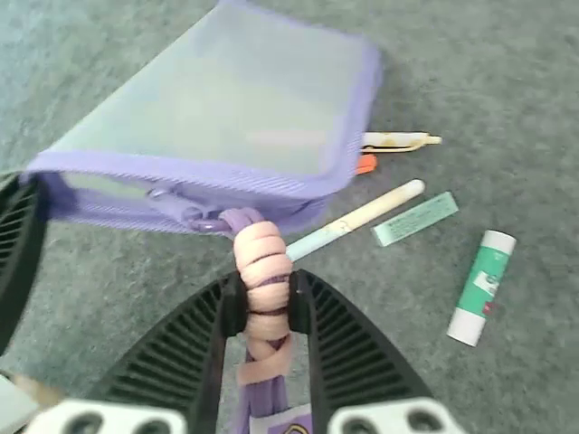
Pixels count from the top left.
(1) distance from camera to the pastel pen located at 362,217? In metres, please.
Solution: Estimated at 0.307 metres.
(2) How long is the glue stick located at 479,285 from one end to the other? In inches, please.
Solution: Looks like 3.3 inches.
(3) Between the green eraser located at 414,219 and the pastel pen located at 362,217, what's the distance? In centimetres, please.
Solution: Approximately 3.9 centimetres.
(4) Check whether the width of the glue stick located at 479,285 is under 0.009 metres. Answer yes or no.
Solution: no
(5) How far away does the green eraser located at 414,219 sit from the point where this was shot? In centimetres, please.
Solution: Looks like 30.6 centimetres.
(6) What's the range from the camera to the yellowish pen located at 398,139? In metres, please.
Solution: That's 0.308 metres.
